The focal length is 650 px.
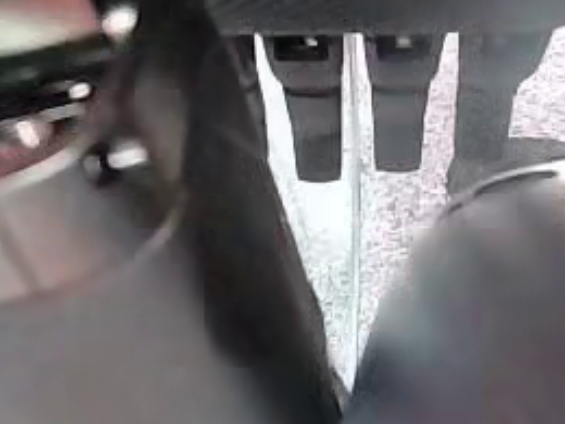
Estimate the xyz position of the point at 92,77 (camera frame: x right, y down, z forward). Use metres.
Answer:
(-0.016, -0.012, 0.058)

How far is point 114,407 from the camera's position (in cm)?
6.4

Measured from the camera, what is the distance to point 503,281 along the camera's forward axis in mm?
81

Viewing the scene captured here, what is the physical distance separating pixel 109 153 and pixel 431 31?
4.4 cm

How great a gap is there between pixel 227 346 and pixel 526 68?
0.259ft

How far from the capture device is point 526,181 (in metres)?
0.128

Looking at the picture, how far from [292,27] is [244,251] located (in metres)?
0.030

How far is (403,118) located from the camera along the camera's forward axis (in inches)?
5.44

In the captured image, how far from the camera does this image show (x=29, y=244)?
0.052 m

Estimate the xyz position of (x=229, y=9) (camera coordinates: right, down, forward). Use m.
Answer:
(-0.006, -0.022, 0.074)

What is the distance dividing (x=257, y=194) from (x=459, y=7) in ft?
0.096

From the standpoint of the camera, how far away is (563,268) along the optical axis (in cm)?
7.9

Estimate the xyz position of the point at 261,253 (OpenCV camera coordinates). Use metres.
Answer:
(-0.002, 0.004, 0.066)

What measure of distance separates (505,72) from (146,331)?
0.081 m

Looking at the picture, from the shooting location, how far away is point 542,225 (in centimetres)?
8.7

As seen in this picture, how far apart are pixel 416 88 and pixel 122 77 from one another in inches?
3.37

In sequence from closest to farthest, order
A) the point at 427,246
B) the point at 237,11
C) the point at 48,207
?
the point at 48,207, the point at 237,11, the point at 427,246

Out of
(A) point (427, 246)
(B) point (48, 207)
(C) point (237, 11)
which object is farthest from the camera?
(A) point (427, 246)

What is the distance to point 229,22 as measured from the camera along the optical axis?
0.078 meters

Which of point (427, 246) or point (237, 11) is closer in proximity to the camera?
point (237, 11)

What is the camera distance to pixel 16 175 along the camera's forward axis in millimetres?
49

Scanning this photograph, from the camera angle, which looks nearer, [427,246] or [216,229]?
[216,229]
